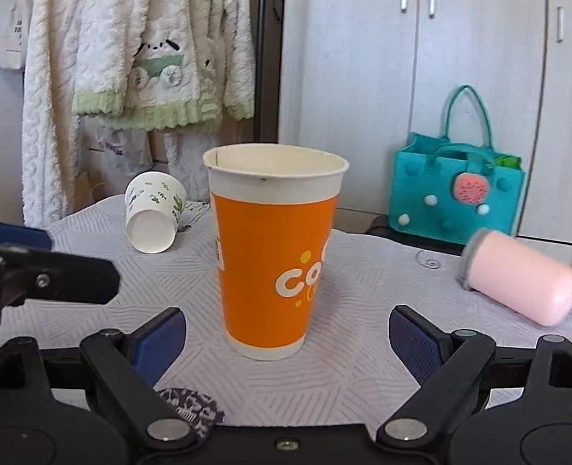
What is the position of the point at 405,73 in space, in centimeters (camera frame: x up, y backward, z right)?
(41.0, -94.9, 30.8)

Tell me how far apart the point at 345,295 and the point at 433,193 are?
578mm

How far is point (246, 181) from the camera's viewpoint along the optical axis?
8.48 inches

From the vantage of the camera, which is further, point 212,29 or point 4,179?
point 4,179

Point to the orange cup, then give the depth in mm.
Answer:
(275,251), 234 mm

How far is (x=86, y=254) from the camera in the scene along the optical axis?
0.39 m

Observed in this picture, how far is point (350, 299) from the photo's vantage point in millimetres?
351

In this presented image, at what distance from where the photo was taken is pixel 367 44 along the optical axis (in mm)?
949

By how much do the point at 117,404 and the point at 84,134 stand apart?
5.366 ft

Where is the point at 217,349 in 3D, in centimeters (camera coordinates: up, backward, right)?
(-8.5, -28.0, -4.9)

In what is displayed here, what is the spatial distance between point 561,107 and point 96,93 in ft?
3.67

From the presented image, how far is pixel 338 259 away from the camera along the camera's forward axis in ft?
1.40

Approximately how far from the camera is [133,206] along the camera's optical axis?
0.40 meters

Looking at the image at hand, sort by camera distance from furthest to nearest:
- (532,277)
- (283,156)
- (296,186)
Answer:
(532,277), (283,156), (296,186)

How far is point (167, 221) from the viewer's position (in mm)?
399

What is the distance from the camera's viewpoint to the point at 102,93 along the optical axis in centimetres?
68.8

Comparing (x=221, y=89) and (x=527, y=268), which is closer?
(x=527, y=268)

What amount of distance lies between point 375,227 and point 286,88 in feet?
1.46
